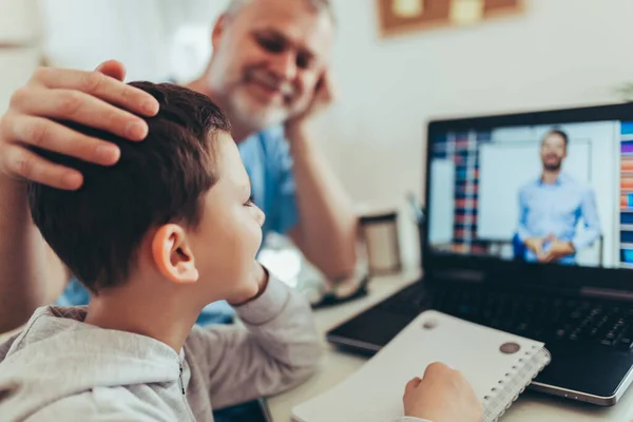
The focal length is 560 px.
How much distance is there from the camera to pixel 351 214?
119 centimetres

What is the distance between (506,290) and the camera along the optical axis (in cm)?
84

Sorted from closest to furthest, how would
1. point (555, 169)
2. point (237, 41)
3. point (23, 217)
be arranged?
1. point (23, 217)
2. point (555, 169)
3. point (237, 41)

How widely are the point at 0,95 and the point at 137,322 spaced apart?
0.64 m

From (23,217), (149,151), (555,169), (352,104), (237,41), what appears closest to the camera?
(149,151)

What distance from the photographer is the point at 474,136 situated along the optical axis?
2.91 ft

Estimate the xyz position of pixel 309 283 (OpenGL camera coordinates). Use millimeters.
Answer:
(-13, -136, -1047)

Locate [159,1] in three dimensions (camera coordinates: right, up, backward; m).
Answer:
(-0.38, 0.51, -1.35)

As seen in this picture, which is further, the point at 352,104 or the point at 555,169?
the point at 352,104

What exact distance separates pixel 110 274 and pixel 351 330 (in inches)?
14.4

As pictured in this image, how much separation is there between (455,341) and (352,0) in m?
0.85

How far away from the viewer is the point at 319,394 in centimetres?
64

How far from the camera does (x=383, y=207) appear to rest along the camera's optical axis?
115 cm

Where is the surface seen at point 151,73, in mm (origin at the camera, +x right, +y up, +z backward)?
(-404, 337, -1364)

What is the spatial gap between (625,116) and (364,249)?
58 centimetres

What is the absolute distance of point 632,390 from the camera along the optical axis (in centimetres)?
56

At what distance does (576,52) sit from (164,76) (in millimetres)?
933

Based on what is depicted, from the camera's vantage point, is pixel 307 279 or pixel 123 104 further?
pixel 307 279

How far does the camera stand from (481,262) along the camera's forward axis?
0.88m

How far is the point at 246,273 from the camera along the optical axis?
0.54 meters

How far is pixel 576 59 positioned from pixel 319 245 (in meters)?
0.59

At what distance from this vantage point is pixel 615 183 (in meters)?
0.74
